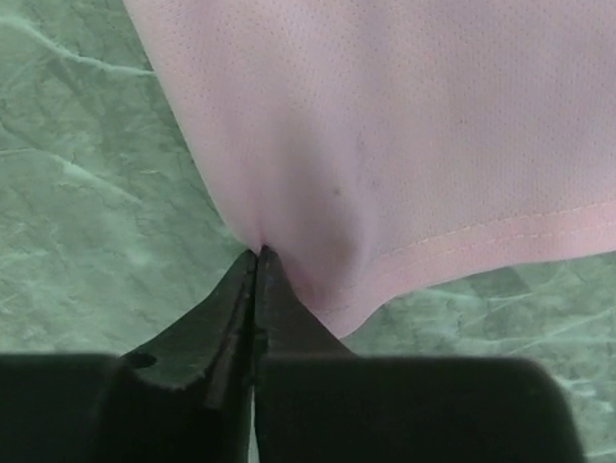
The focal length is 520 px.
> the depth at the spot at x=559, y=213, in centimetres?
14.2 cm
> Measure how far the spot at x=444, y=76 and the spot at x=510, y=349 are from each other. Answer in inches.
4.2 in
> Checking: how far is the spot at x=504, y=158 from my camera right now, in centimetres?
13.2 cm
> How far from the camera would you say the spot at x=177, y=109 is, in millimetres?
116 mm
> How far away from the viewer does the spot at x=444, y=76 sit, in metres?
0.117 m
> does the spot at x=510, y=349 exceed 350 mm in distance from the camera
no
